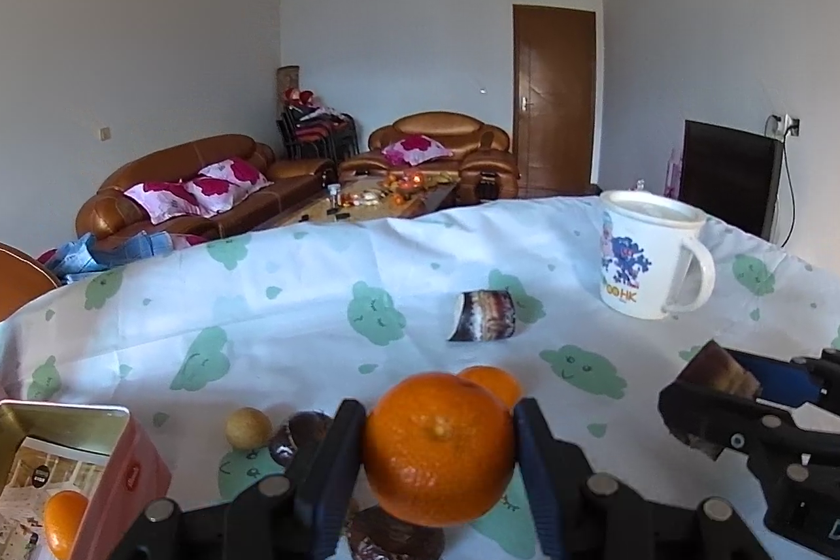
Of the white mug and the large orange at x=437, y=434, the smaller one in real life is the large orange.
Horizontal centring requires the white mug to move toward the left.
To place the large orange at x=437, y=434 at the white mug, the robot would have to move it horizontally to the right in the image.
Pushing the large orange at x=437, y=434 to the white mug moves it, in depth from the camera, farther
Along the image's vertical axis, the large orange at x=437, y=434 is displaced from the white mug in this direction: down.
